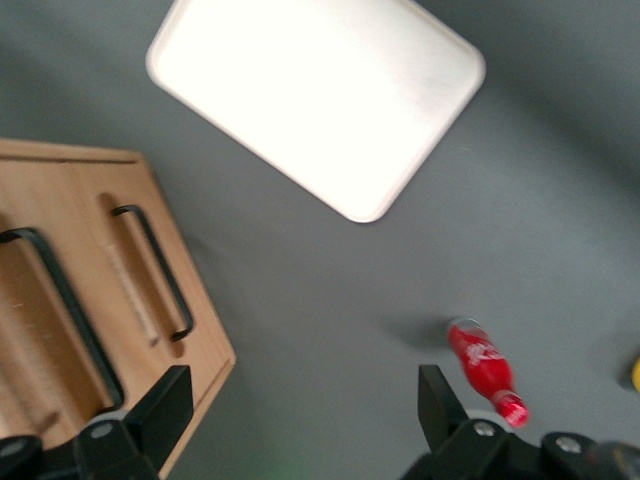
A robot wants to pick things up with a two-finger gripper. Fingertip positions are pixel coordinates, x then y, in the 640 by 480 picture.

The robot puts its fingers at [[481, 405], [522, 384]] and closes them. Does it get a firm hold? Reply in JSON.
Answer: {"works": true}

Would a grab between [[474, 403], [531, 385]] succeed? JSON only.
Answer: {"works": true}

